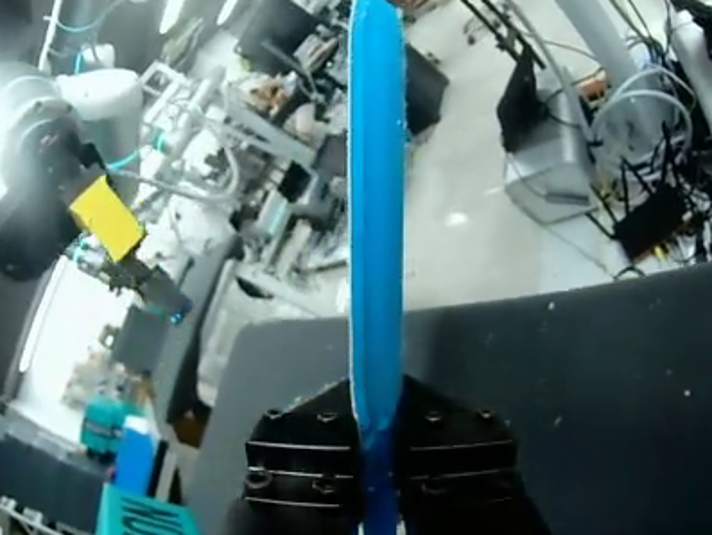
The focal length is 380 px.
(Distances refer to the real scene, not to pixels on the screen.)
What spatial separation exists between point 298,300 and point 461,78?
1646 mm

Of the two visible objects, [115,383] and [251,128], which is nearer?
[251,128]

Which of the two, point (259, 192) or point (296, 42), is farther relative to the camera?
point (259, 192)

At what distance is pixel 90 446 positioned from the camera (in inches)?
52.76

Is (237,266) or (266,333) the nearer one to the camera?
(266,333)

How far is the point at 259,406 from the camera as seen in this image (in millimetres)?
470

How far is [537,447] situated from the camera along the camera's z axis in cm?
16.9

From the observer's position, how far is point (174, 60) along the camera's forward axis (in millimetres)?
4363

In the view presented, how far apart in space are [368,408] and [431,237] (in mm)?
1552

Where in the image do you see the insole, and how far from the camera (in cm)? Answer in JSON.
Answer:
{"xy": [375, 270], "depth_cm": 7.6}

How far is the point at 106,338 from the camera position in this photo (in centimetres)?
407.8

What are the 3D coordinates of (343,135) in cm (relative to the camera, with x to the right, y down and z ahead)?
(-7.2, -70.7, 195.7)

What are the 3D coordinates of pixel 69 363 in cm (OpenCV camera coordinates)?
(-373.2, 130.0, 377.0)

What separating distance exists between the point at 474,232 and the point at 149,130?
1.32 m

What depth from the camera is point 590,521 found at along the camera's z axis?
0.12 meters

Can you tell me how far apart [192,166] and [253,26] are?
2091 millimetres

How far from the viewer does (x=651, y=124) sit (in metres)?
0.67

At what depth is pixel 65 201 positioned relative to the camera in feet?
0.47
